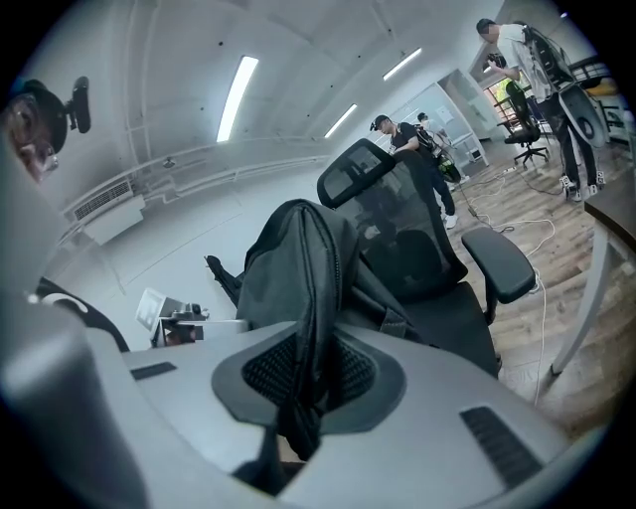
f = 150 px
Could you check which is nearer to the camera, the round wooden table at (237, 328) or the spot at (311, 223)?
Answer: no round wooden table visible
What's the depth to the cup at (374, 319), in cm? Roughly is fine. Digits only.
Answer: cup not visible
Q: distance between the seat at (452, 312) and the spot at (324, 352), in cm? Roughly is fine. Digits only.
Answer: 62
